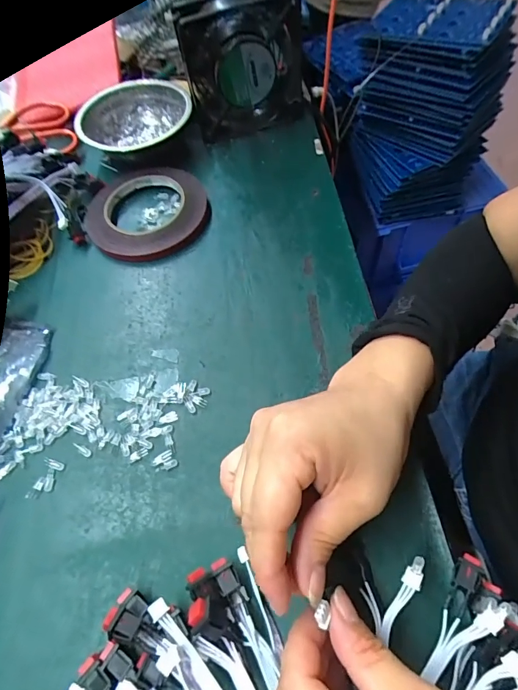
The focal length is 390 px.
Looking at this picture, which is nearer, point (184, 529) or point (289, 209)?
point (184, 529)

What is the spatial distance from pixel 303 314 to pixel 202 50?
0.934ft

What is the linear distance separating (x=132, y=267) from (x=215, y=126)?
210mm

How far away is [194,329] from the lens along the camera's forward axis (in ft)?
1.102

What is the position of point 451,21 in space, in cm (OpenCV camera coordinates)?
(28.4, -47.8, 57.8)

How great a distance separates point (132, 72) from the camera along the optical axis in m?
0.552

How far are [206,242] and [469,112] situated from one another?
50.3 cm

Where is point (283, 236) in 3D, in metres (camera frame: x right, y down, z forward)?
(0.024, -0.106, 0.381)

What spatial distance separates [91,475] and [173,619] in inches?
4.41

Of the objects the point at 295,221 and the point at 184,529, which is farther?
the point at 295,221

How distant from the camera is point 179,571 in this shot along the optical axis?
24.4 centimetres

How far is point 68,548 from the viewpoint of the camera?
256 millimetres

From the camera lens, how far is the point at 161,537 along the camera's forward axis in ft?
0.838

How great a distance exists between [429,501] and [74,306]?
0.322m

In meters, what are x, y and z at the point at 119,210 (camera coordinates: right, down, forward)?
(-0.148, -0.143, 0.414)

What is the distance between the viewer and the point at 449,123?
2.113 feet

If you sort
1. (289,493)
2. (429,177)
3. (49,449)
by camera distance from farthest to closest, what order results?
(429,177)
(49,449)
(289,493)

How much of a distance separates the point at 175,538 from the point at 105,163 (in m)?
0.411

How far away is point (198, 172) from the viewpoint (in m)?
0.431

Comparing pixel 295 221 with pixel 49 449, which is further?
pixel 295 221

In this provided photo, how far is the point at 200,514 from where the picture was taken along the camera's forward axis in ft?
0.858

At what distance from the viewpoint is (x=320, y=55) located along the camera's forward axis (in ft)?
2.647

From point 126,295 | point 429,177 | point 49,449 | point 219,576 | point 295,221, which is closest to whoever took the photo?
point 219,576
